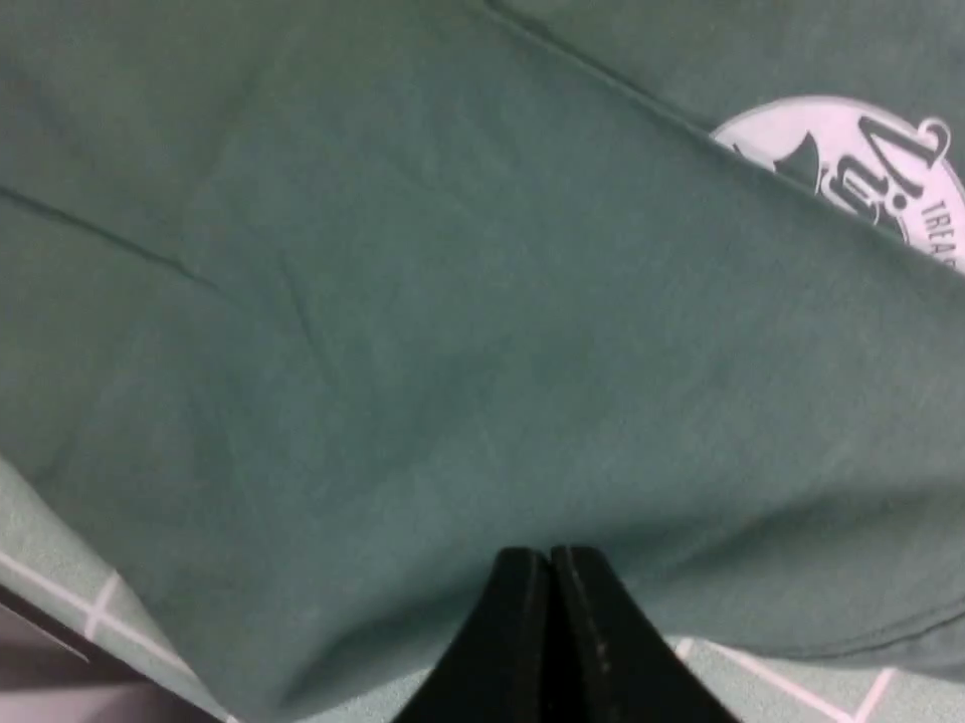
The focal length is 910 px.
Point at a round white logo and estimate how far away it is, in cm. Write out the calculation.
Pixel: (836, 144)
Edge pixels: (842, 208), (891, 115)
Size in pixels = √((891 − 842)² + (208 − 115)²) = 105 px
Real size ≈ 2.6 cm
Distance from the camera = focal length × real size ÷ size in pixels = 910 × 2.6 ÷ 105 = 22.5 cm
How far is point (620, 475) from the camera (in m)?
0.242
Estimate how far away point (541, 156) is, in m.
0.237
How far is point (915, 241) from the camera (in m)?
0.232
